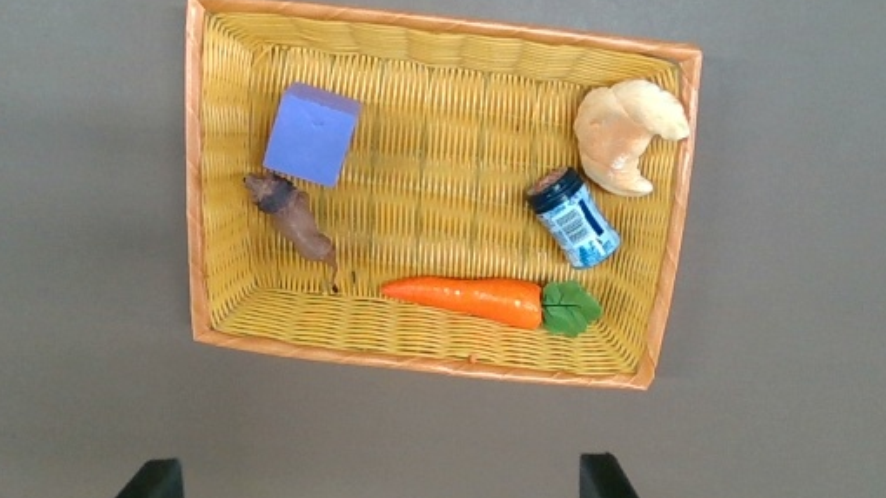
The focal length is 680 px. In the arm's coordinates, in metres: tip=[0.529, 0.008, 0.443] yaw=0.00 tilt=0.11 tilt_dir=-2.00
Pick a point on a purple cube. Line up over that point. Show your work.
Purple cube: pixel (314, 126)
Where the gripper would land: (434, 178)
Error right in the image ≈ -0.091 m
Error up in the image ≈ 0.052 m
Image right, in the arm's axes = (cos(yaw), sin(yaw)) = (cos(0.00), sin(0.00)) = (1.000, 0.000)
Image up, in the arm's axes = (-sin(yaw), cos(yaw)) = (0.000, 1.000)
Move = error right × image right + error up × image up = -0.091 × (1.000, 0.000) + 0.052 × (0.000, 1.000) = (-0.091, 0.052) m
Target = tip + move = (0.529, 0.008) + (-0.091, 0.052) = (0.438, 0.060) m
Length of the move = √((-0.091)² + 0.052²) = 0.105 m
Lined up to begin with (within 0.02 m)? 0.105 ≥ 0.02, so no
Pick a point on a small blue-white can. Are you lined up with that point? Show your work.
Small blue-white can: pixel (561, 201)
Where the gripper would land: (434, 178)
Error right in the image ≈ 0.105 m
Error up in the image ≈ -0.013 m
Image right, in the arm's axes = (cos(yaw), sin(yaw)) = (cos(0.00), sin(0.00)) = (1.000, 0.000)
Image up, in the arm's axes = (-sin(yaw), cos(yaw)) = (0.000, 1.000)
Move = error right × image right + error up × image up = 0.105 × (1.000, 0.000) + (-0.013) × (0.000, 1.000) = (0.105, -0.013) m
Target = tip + move = (0.529, 0.008) + (0.105, -0.013) = (0.634, -0.005) m
Length of the move = √(0.105² + (-0.013)²) = 0.106 m
Lined up (within 0.02 m)? 0.106 ≥ 0.02, so no
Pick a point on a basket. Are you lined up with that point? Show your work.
Basket: pixel (469, 100)
Where the gripper would land: (434, 178)
Error right in the image ≈ 0.030 m
Error up in the image ≈ 0.068 m
Image right, in the arm's axes = (cos(yaw), sin(yaw)) = (cos(0.00), sin(0.00)) = (1.000, 0.000)
Image up, in the arm's axes = (-sin(yaw), cos(yaw)) = (0.000, 1.000)
Move = error right × image right + error up × image up = 0.030 × (1.000, 0.000) + 0.068 × (0.000, 1.000) = (0.030, 0.068) m
Target = tip + move = (0.529, 0.008) + (0.030, 0.068) = (0.559, 0.076) m
Length of the move = √(0.030² + 0.068²) = 0.074 m
Lined up (within 0.02 m)? 0.074 ≥ 0.02, so no
